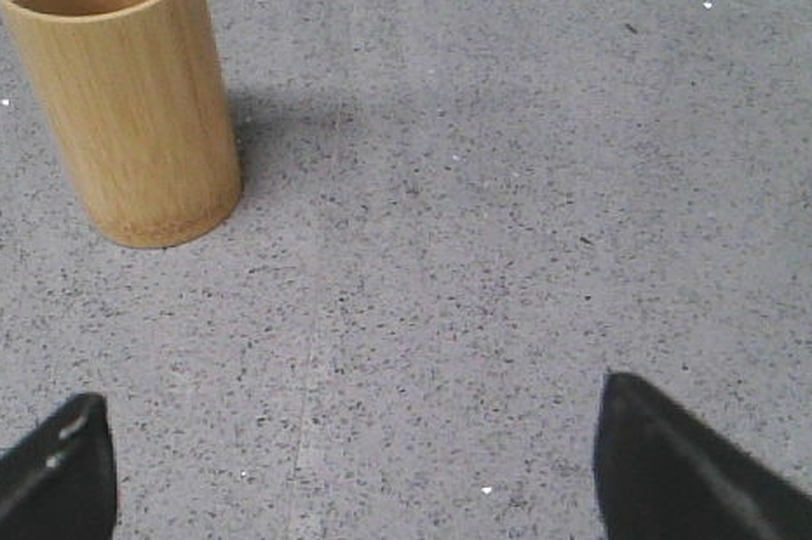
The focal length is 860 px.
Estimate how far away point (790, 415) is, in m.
0.33
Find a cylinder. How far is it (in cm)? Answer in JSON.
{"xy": [128, 79], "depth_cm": 33.0}
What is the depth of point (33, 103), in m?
0.49
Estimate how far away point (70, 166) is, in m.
0.38
